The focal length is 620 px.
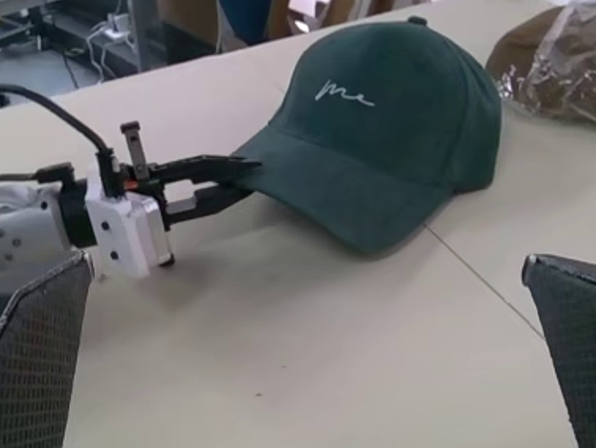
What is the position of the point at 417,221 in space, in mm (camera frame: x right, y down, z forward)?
(90, -2, 494)

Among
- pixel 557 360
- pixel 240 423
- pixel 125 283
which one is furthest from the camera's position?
pixel 125 283

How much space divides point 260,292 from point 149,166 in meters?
0.12

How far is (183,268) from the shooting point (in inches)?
18.27

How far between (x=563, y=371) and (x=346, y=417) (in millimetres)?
280

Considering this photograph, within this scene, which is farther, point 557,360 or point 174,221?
point 174,221

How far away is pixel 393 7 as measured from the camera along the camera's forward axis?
1.30 metres

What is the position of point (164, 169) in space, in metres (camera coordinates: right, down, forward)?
(-0.090, -0.037, 0.415)

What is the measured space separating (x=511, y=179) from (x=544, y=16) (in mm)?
217

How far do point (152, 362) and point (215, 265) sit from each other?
0.10 metres

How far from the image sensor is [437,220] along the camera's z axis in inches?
20.12

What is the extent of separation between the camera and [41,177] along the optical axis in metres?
0.40

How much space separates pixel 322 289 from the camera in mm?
447

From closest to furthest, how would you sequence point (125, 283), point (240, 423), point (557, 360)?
point (557, 360), point (240, 423), point (125, 283)

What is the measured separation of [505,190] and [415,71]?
0.420 ft

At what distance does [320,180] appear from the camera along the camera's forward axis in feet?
1.56

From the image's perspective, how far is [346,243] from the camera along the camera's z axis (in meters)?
0.49

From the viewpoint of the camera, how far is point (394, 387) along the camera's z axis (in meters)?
0.38

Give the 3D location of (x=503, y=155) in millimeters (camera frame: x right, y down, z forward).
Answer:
(184, -62, 589)

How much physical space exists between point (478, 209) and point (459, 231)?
3.4cm

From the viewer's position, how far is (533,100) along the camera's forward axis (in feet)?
1.93

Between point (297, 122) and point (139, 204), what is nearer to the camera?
point (139, 204)

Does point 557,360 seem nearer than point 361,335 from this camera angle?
Yes
